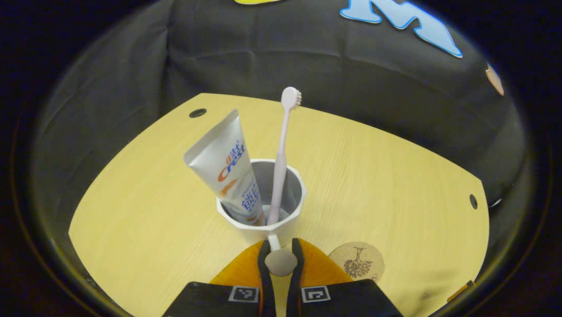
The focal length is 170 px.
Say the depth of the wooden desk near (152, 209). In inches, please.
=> 9.7 inches
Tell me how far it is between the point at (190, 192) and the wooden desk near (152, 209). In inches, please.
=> 4.1 inches
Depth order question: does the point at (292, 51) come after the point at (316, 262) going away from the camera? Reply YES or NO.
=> YES
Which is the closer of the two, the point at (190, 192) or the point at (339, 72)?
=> the point at (190, 192)
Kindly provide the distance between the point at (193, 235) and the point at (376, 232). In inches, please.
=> 12.6 inches
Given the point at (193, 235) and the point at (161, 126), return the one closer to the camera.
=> the point at (193, 235)
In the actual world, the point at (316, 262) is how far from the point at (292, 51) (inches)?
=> 25.0 inches
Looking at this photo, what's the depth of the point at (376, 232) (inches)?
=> 8.9 inches
